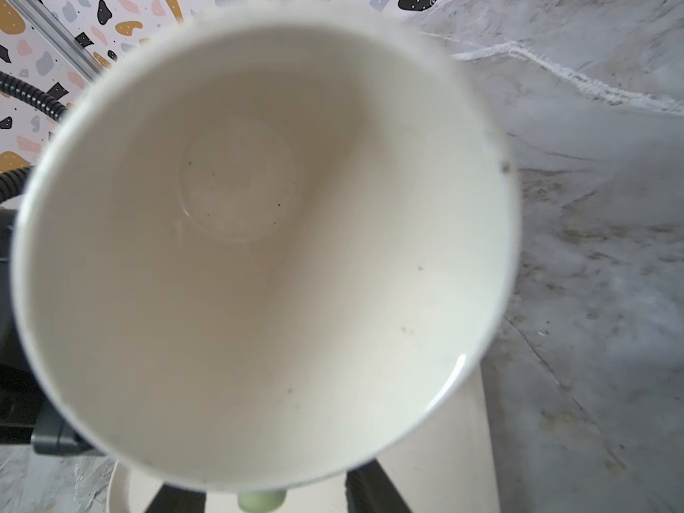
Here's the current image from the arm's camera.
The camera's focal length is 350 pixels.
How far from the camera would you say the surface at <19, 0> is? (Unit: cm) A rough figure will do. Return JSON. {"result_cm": 54}
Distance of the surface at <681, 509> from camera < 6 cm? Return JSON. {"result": false}
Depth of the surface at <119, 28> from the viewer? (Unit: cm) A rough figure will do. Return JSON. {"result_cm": 57}
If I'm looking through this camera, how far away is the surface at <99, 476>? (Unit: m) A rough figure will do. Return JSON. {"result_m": 0.27}
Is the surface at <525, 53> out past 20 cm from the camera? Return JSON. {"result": true}
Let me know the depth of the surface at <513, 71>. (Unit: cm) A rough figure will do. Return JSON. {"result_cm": 31}
